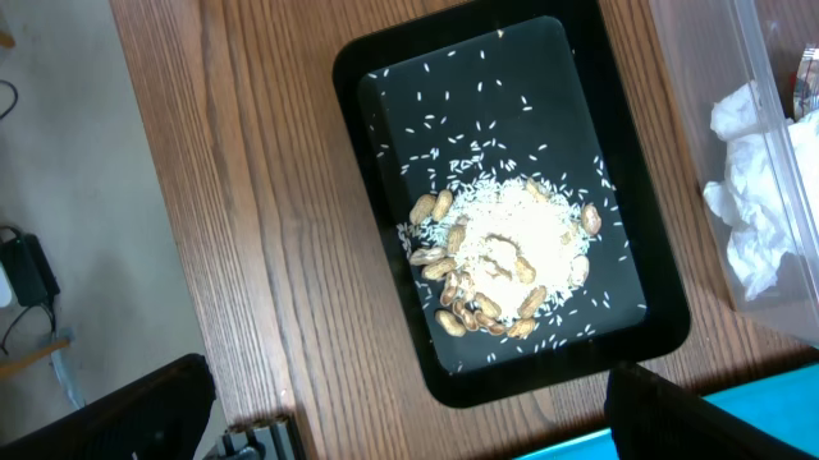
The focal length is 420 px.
For the fingers to line up with the black tray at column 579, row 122, the hand should shift 12.9 centimeters to the right.
Counting only the direction the gripper points, the black tray is ahead of the jaw tips by 25.1 centimeters.
